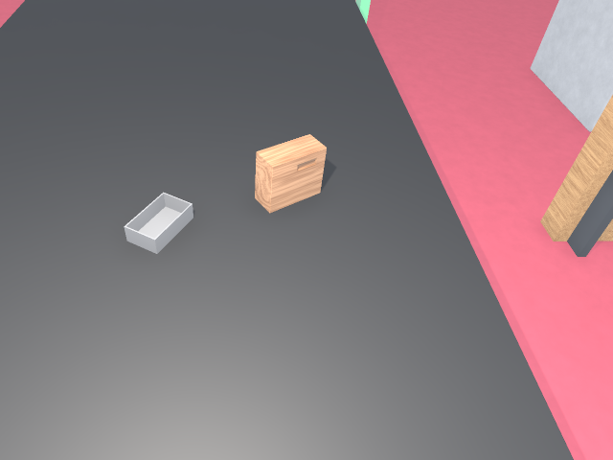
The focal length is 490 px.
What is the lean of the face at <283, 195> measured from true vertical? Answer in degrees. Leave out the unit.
0

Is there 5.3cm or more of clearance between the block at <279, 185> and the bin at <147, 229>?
yes

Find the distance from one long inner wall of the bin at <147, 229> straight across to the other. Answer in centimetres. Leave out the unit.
4.2

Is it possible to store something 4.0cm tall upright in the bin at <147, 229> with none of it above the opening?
no

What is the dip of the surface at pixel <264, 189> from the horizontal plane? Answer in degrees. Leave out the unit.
90

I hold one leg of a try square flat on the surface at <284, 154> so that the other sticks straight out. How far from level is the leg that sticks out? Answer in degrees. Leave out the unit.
90

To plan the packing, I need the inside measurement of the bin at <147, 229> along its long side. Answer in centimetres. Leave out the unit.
7.4

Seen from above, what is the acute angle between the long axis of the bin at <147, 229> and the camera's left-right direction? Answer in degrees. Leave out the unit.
65

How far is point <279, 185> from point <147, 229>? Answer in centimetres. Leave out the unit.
17.8

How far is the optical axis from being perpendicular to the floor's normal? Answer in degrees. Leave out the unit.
43

